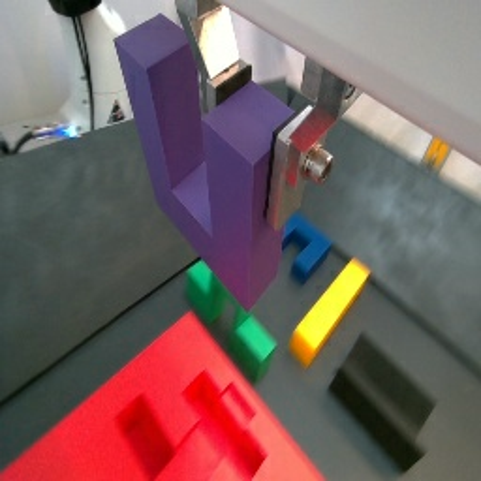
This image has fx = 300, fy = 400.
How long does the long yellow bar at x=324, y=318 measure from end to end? 202 millimeters
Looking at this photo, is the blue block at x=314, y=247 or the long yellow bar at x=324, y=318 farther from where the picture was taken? The blue block
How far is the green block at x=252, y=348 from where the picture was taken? 404 millimeters
